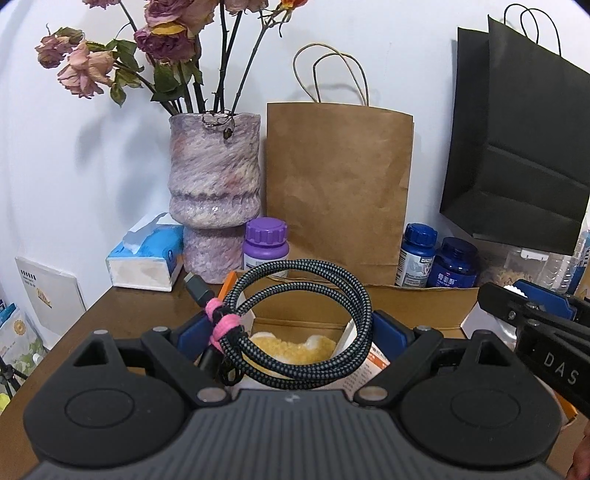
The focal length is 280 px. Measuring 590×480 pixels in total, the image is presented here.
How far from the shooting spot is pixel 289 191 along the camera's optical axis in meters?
0.387

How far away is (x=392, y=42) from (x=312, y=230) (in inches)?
13.00

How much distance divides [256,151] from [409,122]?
214 millimetres

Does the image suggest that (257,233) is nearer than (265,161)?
Yes

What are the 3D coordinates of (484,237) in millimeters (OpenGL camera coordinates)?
(265, 12, -315)

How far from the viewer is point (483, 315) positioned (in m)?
0.292

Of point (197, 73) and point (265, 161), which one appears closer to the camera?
point (197, 73)

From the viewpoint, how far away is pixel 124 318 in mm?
305

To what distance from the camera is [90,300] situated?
639mm

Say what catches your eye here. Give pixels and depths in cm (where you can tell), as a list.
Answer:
- brown paper bag (339,192): 36.2 cm
- coiled braided cable (306,321)
- tissue box (144,259): 34.5 cm
- open cardboard box (417,299): 30.9 cm

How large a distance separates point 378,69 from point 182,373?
449 millimetres

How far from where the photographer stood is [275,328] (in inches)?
12.69

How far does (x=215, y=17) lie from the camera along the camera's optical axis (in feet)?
1.074

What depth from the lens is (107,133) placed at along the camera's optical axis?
1.427 ft

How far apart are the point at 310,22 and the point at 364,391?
0.468 metres

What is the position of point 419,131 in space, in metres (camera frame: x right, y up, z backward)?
(0.202, 0.184, -0.382)

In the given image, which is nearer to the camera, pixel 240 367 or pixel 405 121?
pixel 240 367

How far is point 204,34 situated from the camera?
1.123 ft
